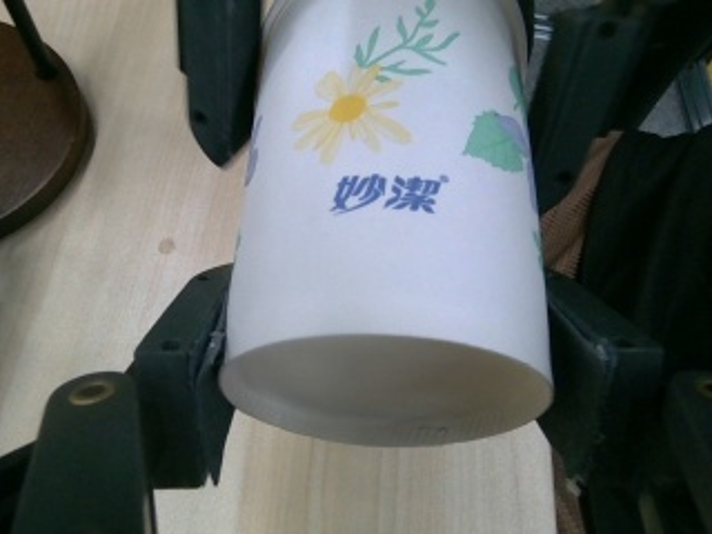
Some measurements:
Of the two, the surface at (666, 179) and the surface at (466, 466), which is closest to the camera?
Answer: The surface at (466, 466)
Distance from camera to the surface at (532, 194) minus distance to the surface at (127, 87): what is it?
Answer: -129mm
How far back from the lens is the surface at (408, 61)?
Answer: 70mm
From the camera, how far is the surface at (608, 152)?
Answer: 315mm
